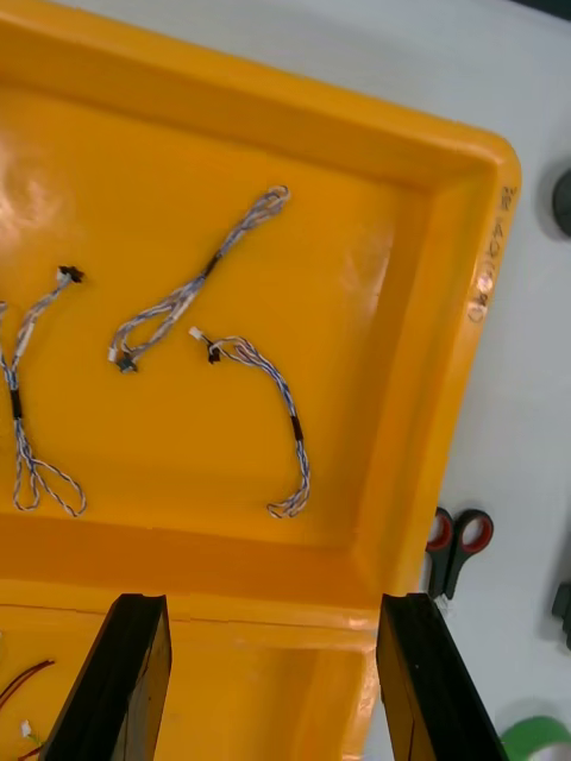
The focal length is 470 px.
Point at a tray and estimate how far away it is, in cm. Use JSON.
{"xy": [380, 281], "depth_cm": 32.7}
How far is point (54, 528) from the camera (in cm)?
31.3
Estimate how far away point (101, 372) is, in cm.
30.6
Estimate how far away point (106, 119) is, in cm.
28.0
